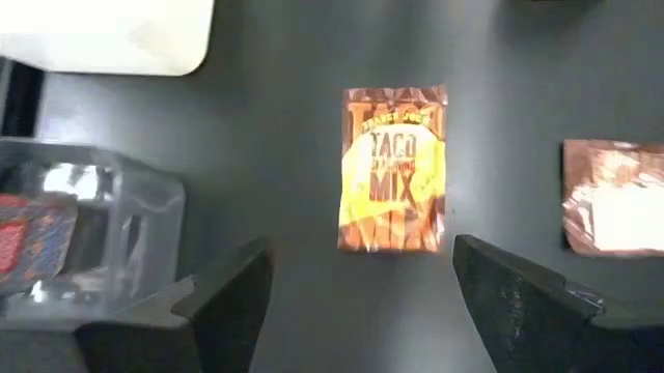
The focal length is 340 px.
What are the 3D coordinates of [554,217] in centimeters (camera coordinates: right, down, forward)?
(15.6, 2.0, 23.6)

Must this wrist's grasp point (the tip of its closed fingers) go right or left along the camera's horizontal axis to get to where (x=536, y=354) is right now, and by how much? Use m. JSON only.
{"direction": "right", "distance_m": 0.032}

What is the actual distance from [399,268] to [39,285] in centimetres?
30.4

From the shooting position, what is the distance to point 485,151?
248 millimetres

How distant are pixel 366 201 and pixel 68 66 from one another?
285 mm

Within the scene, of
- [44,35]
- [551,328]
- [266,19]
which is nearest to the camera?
[551,328]

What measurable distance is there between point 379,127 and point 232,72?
135 mm

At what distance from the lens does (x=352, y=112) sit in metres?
0.261

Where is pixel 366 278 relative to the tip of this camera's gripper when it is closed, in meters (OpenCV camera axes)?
(0.014, 0.048, 0.144)

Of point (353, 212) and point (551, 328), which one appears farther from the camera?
point (353, 212)

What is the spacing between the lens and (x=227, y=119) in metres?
0.283

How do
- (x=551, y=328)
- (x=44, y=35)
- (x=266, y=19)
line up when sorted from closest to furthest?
(x=551, y=328) < (x=44, y=35) < (x=266, y=19)

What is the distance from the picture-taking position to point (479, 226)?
0.244m

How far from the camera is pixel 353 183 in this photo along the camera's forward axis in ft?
0.824

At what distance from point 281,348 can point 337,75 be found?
0.723 ft

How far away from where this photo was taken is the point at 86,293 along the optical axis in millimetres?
287

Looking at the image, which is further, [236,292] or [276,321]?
[276,321]

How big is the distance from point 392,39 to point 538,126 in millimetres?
128

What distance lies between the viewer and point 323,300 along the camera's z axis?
25.8 centimetres

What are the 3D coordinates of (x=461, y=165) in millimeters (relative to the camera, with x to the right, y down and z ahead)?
(94, -18, 249)

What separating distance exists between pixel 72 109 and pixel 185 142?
0.402 ft

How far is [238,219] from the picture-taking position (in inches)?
10.78

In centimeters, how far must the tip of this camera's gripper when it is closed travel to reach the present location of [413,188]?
14.2

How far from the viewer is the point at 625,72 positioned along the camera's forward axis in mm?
237

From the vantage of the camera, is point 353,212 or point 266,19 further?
point 266,19

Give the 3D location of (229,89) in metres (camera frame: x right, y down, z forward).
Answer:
(-0.089, -0.085, 0.284)

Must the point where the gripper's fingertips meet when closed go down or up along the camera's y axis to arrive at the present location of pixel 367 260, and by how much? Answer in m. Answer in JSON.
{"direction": "down", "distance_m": 0.035}
